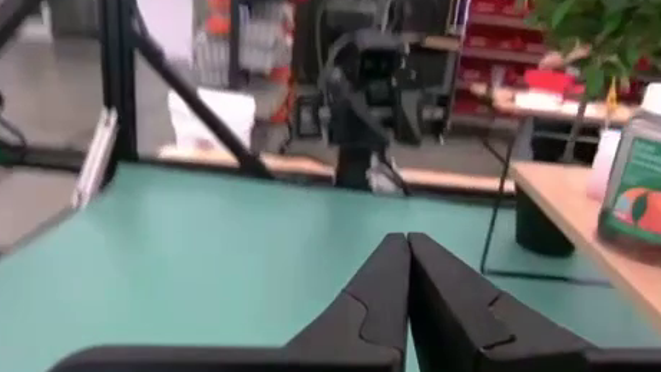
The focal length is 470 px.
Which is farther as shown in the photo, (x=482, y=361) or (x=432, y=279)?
(x=432, y=279)

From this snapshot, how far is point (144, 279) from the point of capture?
19.37 inches

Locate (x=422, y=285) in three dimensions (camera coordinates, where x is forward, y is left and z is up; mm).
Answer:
(83, -17, -18)

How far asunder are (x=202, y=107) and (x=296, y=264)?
0.31 m

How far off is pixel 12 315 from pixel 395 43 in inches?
17.59

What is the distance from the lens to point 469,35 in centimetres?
349.5

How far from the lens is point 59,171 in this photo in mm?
754

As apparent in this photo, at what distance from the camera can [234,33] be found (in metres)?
2.50

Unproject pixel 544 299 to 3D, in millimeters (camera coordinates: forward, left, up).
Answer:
(516, -243, -129)

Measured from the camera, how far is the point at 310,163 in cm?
84.9

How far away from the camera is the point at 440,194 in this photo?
2.533 feet

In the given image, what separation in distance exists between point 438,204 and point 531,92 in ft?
7.32

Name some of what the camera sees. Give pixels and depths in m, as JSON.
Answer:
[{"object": "shelf", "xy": [601, 247], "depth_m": 0.319}]

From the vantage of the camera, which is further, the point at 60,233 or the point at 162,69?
the point at 162,69

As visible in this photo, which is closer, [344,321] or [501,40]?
[344,321]

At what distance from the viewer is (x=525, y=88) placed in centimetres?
272.1

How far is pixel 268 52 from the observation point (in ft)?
8.55

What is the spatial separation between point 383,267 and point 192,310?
15.89 inches
